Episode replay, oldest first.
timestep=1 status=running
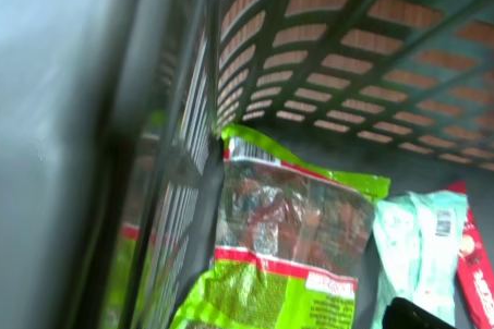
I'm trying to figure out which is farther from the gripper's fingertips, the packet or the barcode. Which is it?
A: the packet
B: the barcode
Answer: A
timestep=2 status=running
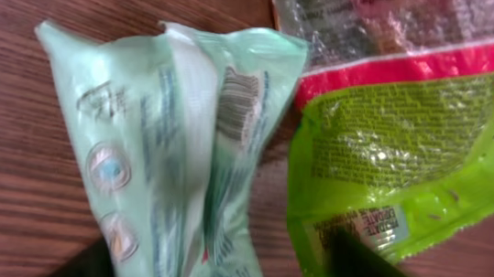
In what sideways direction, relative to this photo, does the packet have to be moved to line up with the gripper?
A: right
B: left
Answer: B
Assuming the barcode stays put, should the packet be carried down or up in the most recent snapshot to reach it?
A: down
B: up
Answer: B
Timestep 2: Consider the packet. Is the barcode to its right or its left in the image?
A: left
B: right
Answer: A
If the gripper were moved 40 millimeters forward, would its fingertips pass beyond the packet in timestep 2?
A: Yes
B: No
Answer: A
